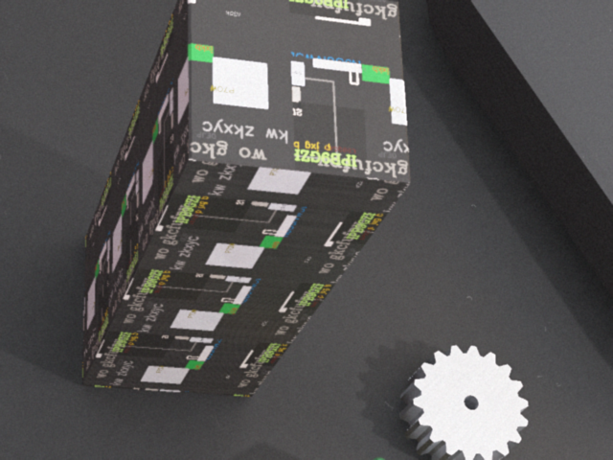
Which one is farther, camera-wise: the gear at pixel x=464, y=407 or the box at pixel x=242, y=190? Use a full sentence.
Seen from the camera, of the gear at pixel x=464, y=407 and the box at pixel x=242, y=190 the further one is the gear.
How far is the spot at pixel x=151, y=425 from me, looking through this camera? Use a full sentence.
In this image, the depth of the spot at pixel x=151, y=425 is roughly 0.674 m.
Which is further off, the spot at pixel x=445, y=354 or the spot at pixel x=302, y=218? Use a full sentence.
Comparing how far the spot at pixel x=445, y=354 and the spot at pixel x=302, y=218 are from the camera, the farther is the spot at pixel x=445, y=354.
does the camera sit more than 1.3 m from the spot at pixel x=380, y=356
no
